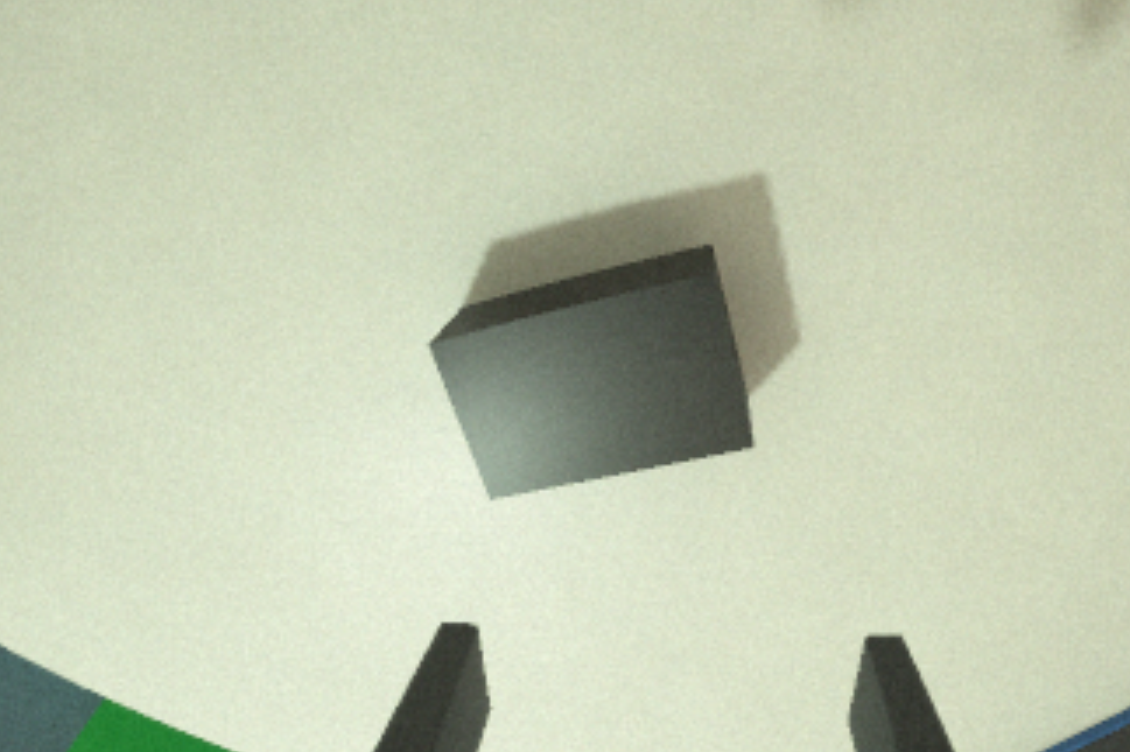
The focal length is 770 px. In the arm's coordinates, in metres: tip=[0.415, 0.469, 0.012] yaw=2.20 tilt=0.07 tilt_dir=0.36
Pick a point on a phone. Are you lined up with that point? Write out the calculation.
Phone: pixel (1128, 750)
Going straight down, the gripper lands at: (686, 371)
Gap right in the image ≈ 0.221 m
Gap up in the image ≈ -0.191 m
Image right, in the arm's axes = (cos(yaw), sin(yaw)) = (cos(2.20), sin(2.20)) = (-0.589, 0.808)
Image up, in the arm's axes = (-sin(yaw), cos(yaw)) = (-0.808, -0.589)
Move = gap right * image right + gap up * image up = 0.221 * (-0.589, 0.808) + (-0.191) * (-0.808, -0.589) = (0.024, 0.291) m
Goal = tip + move = (0.415, 0.469) + (0.024, 0.291) = (0.439, 0.760) m
Length of the move = sqrt(0.024^2 + 0.291^2) = 0.292 m
Lined up (within 0.02 m)? 0.292 >= 0.02, so no
